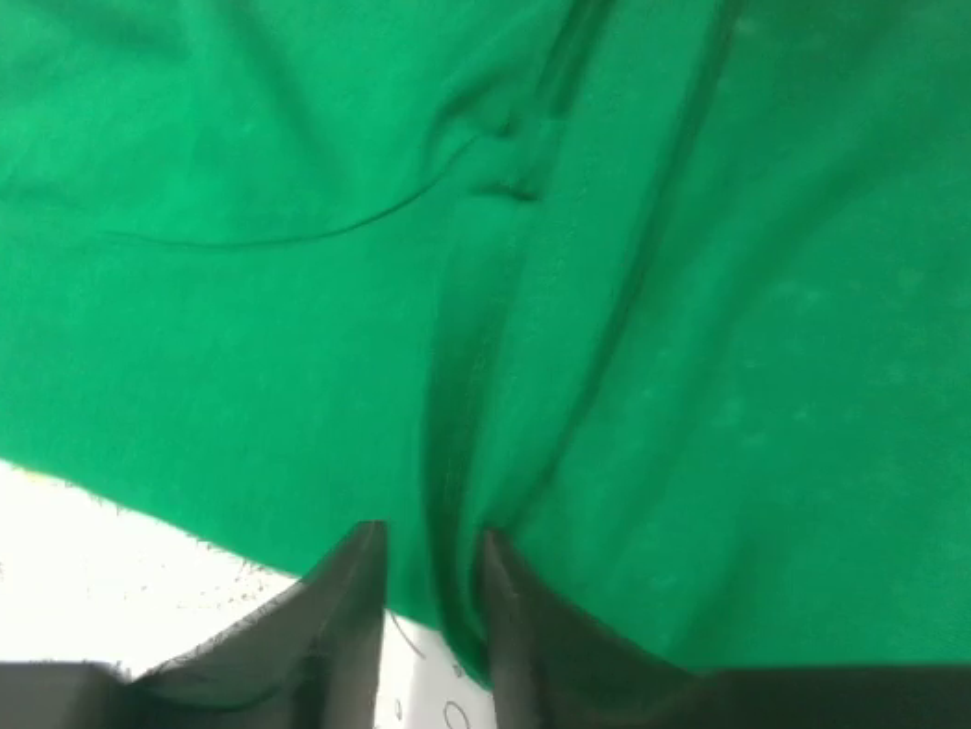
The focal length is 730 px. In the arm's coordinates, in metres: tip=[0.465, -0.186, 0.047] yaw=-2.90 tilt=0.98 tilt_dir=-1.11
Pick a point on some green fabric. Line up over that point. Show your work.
Green fabric: at (655, 288)
Spot straight below the gripper: (446, 537)
Error right in the picture: about 0.045 m
Error up in the picture: about 0.054 m
Picture right, in the arm's axes = (cos(yaw), sin(yaw)) = (cos(-2.90), sin(-2.90)) = (-0.971, -0.239)
Picture up, in the arm's axes = (-sin(yaw), cos(yaw)) = (0.239, -0.971)
Move = error right * picture right + error up * picture up = 0.045 * (-0.971, -0.239) + 0.054 * (0.239, -0.971) = (-0.031, -0.063) m
Goal = tip + move = (0.465, -0.186) + (-0.031, -0.063) = (0.434, -0.249) m
Distance to move = sqrt((-0.031)^2 + (-0.063)^2) = 0.070 m
Lined up before moving (within 0.02 m)? 0.070 >= 0.02, so no
